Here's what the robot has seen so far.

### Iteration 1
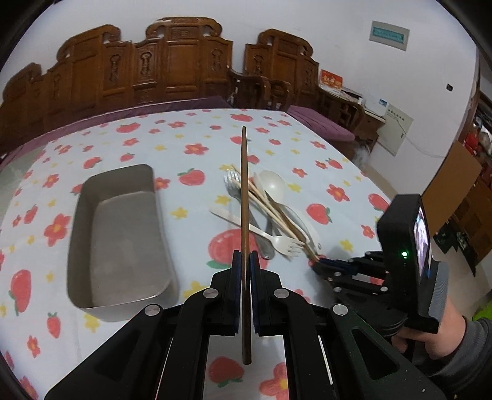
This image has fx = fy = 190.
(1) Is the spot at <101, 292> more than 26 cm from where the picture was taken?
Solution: no

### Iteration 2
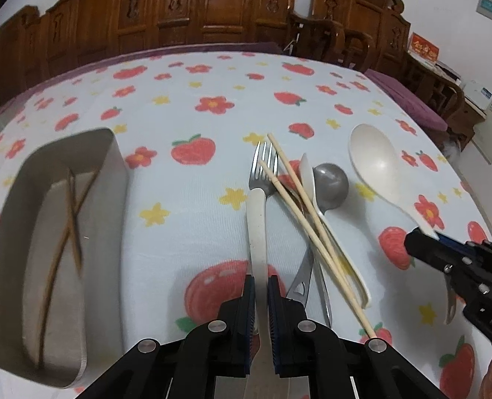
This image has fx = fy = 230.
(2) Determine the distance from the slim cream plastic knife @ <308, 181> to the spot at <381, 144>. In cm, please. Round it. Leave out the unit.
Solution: 7
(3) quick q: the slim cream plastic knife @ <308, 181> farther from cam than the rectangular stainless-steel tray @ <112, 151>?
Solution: yes
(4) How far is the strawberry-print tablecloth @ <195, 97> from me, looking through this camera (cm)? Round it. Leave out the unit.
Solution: 32

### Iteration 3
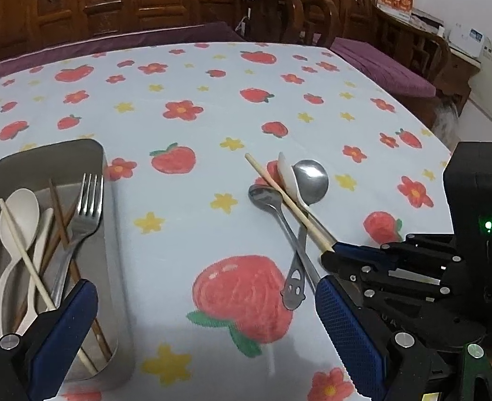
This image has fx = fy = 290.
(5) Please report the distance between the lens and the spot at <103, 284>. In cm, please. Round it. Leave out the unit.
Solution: 20
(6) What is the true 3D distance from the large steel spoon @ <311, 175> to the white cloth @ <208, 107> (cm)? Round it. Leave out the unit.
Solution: 19
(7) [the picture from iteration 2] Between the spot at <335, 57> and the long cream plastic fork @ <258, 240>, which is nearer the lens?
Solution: long cream plastic fork @ <258, 240>
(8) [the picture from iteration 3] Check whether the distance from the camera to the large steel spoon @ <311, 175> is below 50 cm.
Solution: yes

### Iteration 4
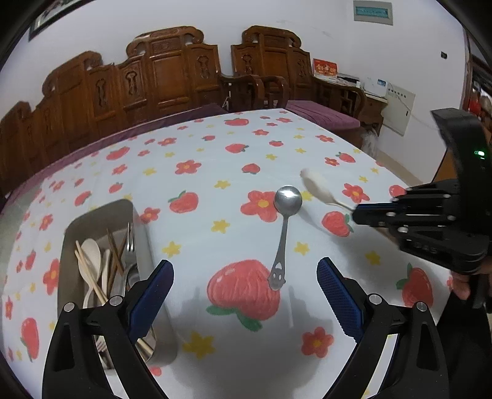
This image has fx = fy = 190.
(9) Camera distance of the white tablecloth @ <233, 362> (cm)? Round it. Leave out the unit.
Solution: 14
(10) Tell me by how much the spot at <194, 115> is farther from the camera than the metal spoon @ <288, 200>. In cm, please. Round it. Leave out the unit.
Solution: 71

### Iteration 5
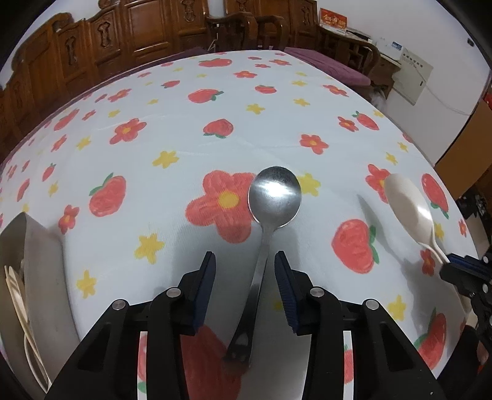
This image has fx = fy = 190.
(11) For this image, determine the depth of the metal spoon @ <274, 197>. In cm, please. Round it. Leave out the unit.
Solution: 14
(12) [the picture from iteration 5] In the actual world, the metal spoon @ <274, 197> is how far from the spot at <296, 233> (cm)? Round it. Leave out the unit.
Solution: 3

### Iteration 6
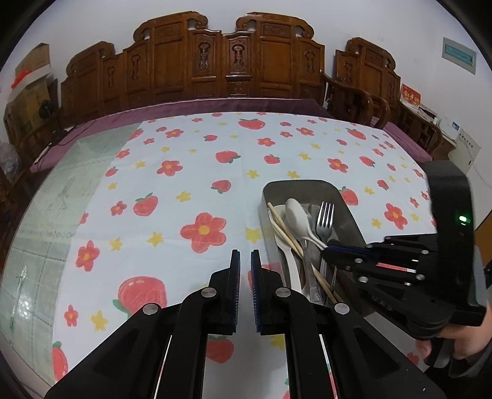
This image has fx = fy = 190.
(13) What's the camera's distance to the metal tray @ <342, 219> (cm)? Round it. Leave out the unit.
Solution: 26
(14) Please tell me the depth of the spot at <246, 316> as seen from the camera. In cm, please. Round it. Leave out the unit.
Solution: 20
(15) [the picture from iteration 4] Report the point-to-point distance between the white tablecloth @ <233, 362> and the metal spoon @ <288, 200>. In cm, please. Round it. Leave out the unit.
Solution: 22
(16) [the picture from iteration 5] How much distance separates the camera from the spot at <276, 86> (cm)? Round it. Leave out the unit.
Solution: 28
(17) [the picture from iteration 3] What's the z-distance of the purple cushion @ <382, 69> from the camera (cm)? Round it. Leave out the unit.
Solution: 94
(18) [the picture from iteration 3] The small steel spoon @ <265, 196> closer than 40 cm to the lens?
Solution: yes
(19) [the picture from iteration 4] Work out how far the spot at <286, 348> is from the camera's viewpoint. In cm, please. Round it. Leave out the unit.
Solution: 14
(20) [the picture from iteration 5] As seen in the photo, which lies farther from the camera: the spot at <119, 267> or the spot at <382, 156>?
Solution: spot at <382, 156>
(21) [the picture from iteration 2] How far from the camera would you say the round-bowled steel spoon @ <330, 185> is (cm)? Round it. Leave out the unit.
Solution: 20
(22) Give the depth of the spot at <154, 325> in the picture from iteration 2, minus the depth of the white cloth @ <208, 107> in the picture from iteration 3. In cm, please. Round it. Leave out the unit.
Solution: -26
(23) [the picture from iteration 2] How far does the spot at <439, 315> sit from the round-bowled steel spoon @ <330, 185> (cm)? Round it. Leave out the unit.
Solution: 18
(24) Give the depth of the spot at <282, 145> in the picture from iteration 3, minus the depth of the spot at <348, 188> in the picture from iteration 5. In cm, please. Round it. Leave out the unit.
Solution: 18
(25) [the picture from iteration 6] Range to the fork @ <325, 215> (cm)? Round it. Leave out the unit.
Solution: 28
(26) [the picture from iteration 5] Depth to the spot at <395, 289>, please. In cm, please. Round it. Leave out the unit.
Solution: 12
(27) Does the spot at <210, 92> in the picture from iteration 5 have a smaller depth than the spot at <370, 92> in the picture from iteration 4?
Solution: yes
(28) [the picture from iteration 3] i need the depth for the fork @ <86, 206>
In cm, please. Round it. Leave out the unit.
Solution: 24
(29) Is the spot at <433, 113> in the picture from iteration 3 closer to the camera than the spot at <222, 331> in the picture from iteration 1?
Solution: no
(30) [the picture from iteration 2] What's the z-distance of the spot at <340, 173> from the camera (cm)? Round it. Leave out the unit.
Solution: 21
